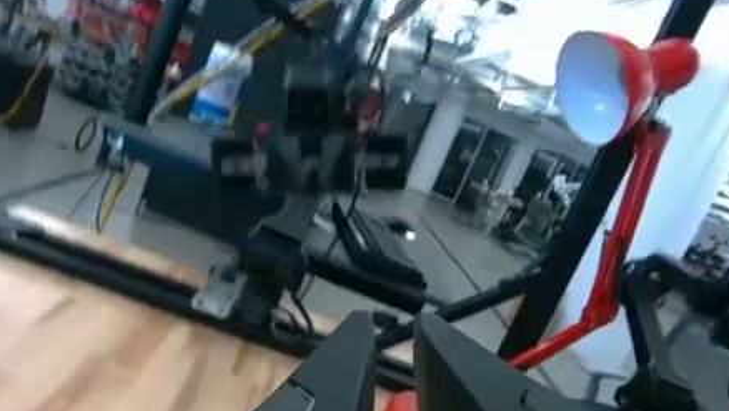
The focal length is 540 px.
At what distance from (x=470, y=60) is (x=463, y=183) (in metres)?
1.106

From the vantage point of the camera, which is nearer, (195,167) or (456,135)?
(195,167)

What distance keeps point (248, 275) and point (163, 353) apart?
16.9 cm

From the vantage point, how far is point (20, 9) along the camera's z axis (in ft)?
13.376

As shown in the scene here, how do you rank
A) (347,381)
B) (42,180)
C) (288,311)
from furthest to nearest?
(42,180)
(288,311)
(347,381)

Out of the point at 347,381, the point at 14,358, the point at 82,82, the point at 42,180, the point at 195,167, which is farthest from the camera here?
the point at 82,82

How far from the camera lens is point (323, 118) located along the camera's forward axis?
0.527m

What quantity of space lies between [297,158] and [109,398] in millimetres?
291

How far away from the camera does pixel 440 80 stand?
5014 millimetres

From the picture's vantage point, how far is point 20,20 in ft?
13.388

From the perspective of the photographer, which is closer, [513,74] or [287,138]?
[287,138]

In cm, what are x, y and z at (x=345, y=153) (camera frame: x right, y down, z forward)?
(-1.9, -5.0, 53.1)

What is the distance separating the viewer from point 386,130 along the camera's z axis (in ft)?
1.812

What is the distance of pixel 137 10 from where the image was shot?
4.599m

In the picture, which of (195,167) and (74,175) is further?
(74,175)

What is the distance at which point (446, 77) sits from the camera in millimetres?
5006

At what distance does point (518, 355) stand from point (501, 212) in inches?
174.33

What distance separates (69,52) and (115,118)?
13.888 feet

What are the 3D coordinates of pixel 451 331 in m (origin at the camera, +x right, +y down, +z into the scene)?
(0.015, 0.022, 0.095)

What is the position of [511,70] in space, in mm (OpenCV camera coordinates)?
(1314, -1199, 4956)

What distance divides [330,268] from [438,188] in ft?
13.628

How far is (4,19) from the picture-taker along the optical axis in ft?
13.027

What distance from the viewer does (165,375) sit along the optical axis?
1.850 feet
